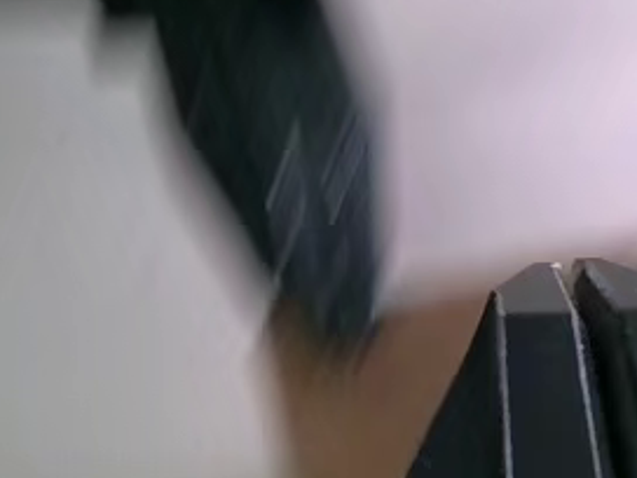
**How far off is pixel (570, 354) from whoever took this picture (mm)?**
From where the picture was taken, pixel (570, 354) is about 70 mm away.

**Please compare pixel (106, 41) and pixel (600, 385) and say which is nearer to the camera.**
In this photo, of pixel (106, 41) and pixel (600, 385), the one closer to the camera is pixel (600, 385).

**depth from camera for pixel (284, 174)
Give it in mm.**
Pixel (284, 174) appears at a camera distance of 139 mm.

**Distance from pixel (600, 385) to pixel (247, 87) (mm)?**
The segment joining pixel (247, 87) and pixel (600, 385) has a length of 87 mm.

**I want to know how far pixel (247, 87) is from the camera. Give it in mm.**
The picture puts pixel (247, 87) at a depth of 143 mm.

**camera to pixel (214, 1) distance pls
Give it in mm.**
Seen from the camera, pixel (214, 1) lies at a depth of 148 mm.

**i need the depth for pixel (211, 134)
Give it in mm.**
The camera sees pixel (211, 134) at a depth of 144 mm.

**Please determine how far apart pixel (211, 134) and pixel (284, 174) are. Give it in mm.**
A string stretched from pixel (211, 134) to pixel (284, 174) would measure 14 mm.

